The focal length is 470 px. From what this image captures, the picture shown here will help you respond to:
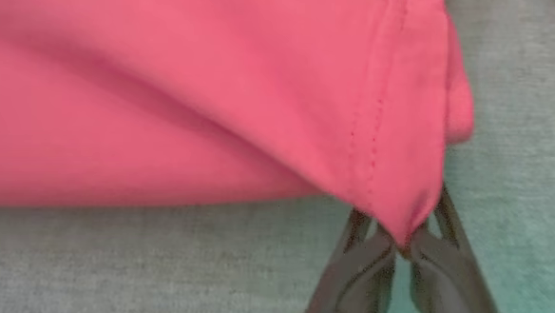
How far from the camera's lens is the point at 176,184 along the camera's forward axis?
0.451 feet

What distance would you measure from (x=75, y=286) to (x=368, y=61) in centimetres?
9.7

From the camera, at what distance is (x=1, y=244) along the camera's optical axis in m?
0.150

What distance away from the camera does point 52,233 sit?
14.8 centimetres

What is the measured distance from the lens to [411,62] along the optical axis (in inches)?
4.82

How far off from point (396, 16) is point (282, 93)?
4.1 centimetres

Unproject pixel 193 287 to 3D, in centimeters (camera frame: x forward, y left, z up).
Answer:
(13.0, 2.1, -3.4)

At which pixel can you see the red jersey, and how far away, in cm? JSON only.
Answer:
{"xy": [169, 46], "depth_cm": 15.4}

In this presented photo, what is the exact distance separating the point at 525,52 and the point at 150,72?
0.119 metres

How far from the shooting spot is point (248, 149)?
0.445 feet

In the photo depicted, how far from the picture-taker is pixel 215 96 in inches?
5.47

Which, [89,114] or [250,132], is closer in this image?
[250,132]

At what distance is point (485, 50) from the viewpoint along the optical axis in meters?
0.147

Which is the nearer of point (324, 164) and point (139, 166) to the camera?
point (324, 164)

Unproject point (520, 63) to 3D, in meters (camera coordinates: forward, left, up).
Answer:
(0.141, -0.080, 0.031)

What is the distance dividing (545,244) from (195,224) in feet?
0.314

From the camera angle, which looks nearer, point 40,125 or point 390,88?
point 390,88

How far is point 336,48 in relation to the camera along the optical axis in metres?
0.134
